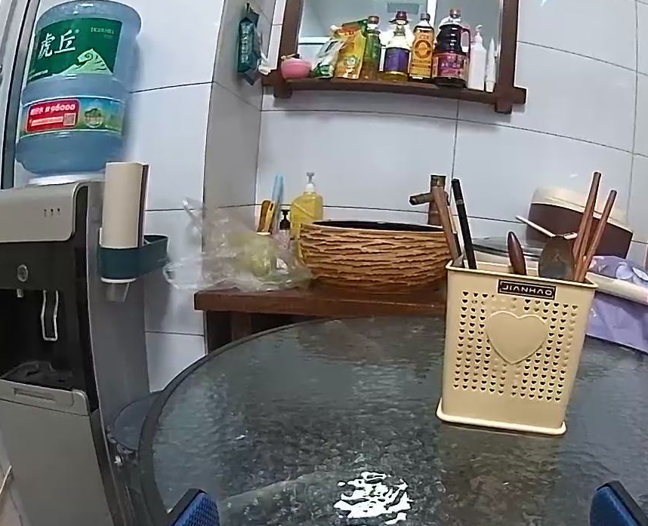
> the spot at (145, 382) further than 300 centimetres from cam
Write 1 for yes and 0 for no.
0
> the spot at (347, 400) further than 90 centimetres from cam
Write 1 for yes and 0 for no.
0
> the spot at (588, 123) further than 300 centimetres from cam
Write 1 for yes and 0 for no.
0
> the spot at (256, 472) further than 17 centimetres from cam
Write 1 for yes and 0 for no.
1
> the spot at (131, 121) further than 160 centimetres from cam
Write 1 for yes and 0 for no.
0
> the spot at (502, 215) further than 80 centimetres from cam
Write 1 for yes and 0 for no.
1
